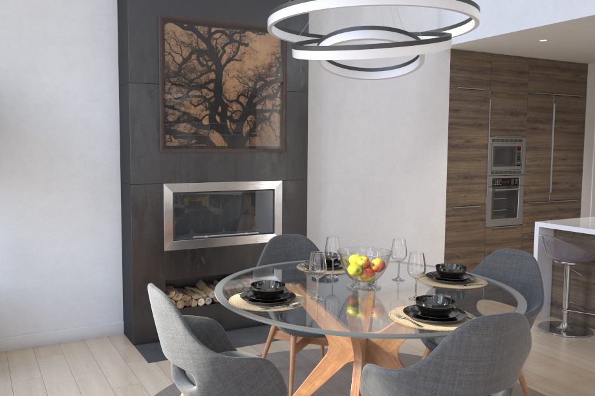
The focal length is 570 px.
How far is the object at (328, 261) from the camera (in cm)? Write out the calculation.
Edges: (305, 263), (340, 261)
Physical span ≈ 21.0 cm
Apparent span = √((340 - 305)² + (263 - 261)²) = 35 px
Depth = focal length × physical span / apparent span = 570 × 21.0 / 35 = 342.0 cm
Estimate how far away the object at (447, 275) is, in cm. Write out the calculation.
Edges: (432, 271), (473, 280)
Physical span ≈ 22.6 cm
Apparent span = √((473 - 432)² + (280 - 271)²) = 42 px
Depth = focal length × physical span / apparent span = 570 × 22.6 / 42 = 306.7 cm
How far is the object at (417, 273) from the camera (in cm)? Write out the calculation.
Edges: (415, 251), (415, 300)
Physical span ≈ 22.6 cm
Apparent span = 300 - 251 = 49 px
Depth = focal length × physical span / apparent span = 570 × 22.6 / 49 = 262.9 cm
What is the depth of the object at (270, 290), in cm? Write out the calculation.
Edges: (240, 293), (295, 296)
Physical span ≈ 25.2 cm
Apparent span = √((295 - 240)² + (296 - 293)²) = 55 px
Depth = focal length × physical span / apparent span = 570 × 25.2 / 55 = 261.2 cm
